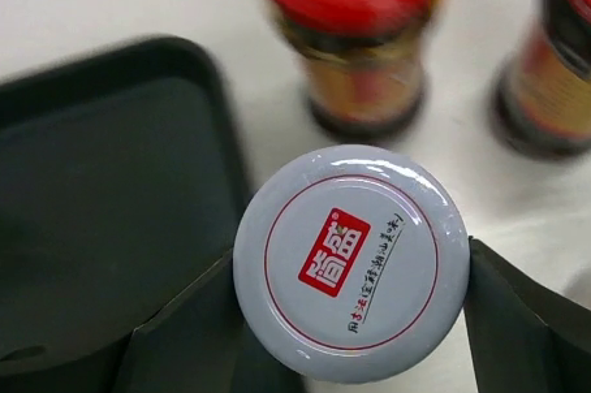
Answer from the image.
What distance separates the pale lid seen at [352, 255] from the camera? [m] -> 0.129 m
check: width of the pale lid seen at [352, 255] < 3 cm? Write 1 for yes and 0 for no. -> 0
